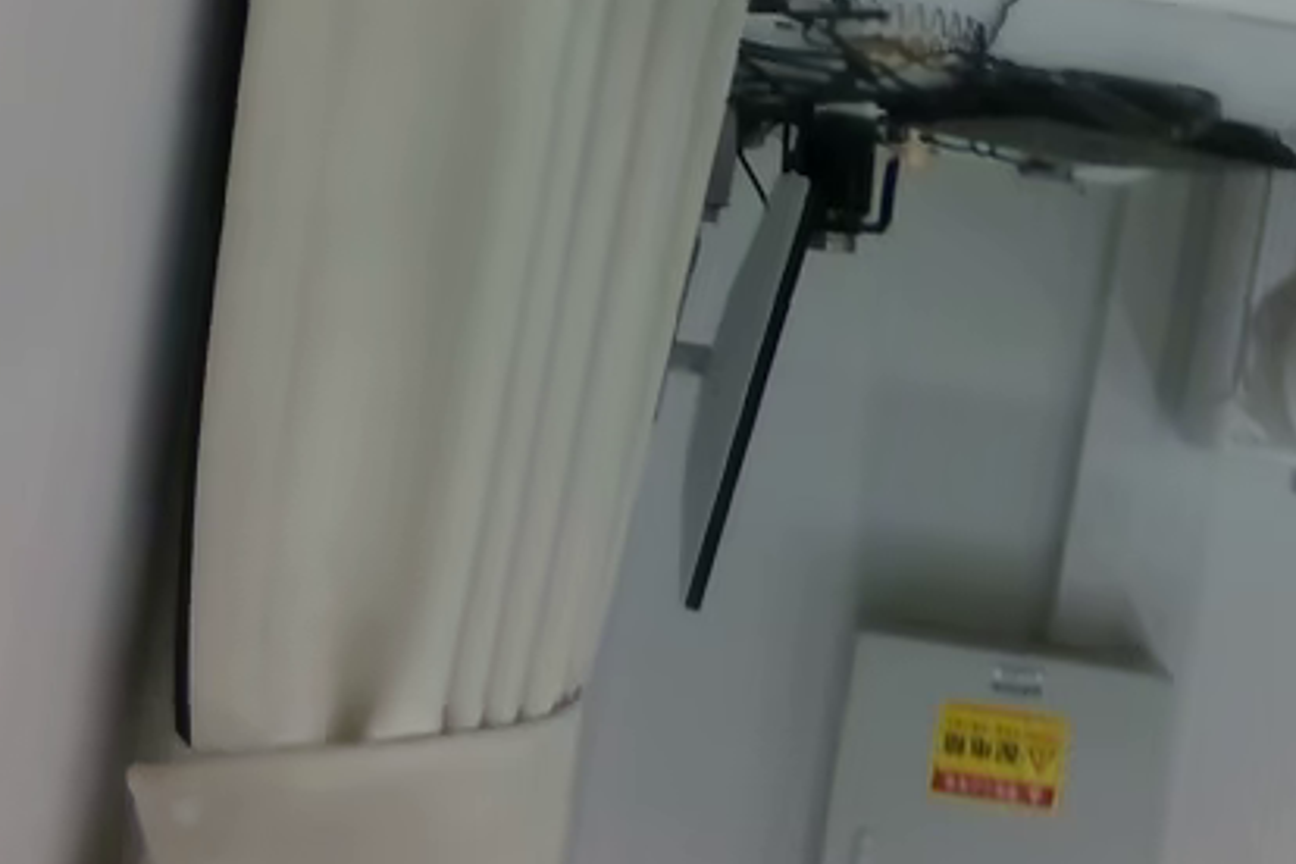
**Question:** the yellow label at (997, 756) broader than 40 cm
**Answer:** no

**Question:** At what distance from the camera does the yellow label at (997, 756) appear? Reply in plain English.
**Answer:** Relative to the camera, the yellow label at (997, 756) sits at a depth of 245.6 cm.

